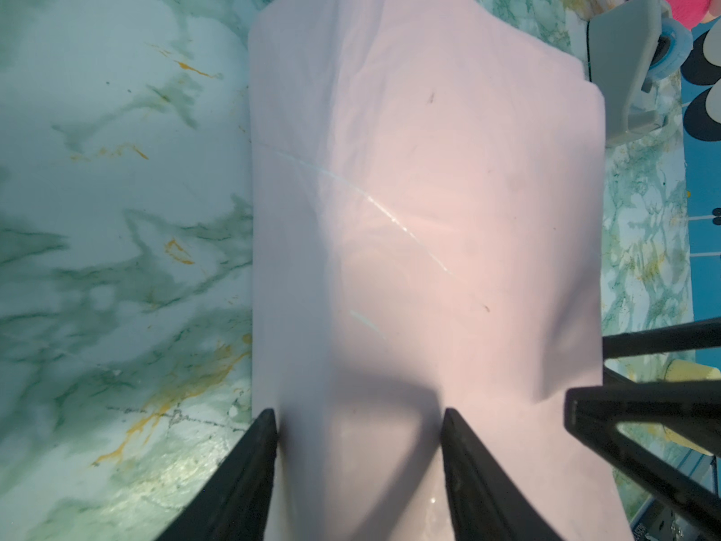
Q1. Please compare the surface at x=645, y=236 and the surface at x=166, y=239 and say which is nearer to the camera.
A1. the surface at x=166, y=239

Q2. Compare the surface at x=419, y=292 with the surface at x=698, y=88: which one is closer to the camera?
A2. the surface at x=419, y=292

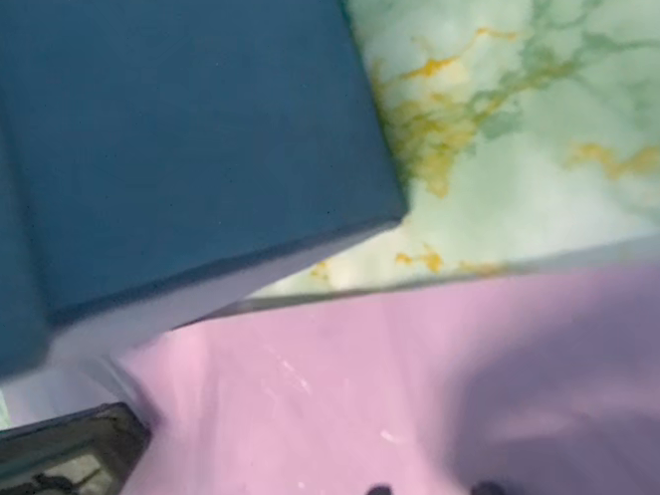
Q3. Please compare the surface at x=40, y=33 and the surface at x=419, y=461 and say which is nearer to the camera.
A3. the surface at x=40, y=33

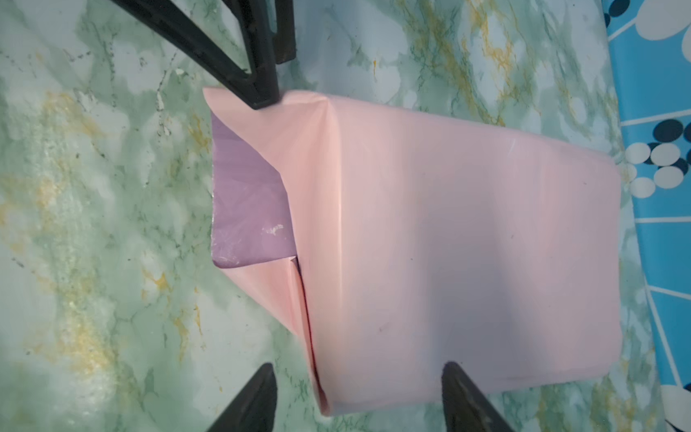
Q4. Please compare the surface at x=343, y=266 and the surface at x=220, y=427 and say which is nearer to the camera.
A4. the surface at x=220, y=427

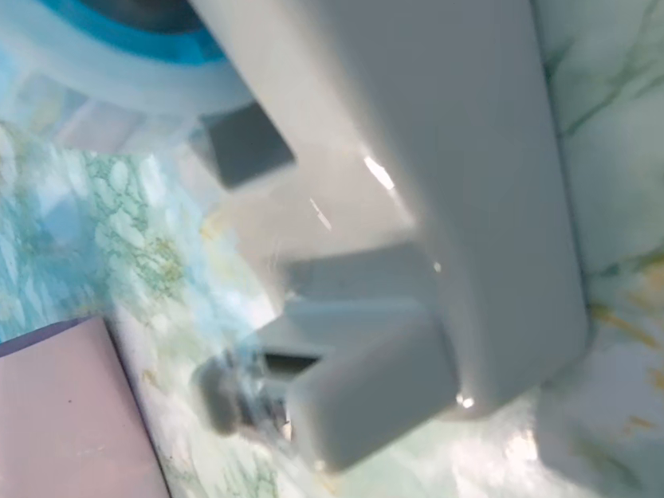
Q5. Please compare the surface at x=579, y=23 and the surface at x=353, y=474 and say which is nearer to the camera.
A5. the surface at x=579, y=23

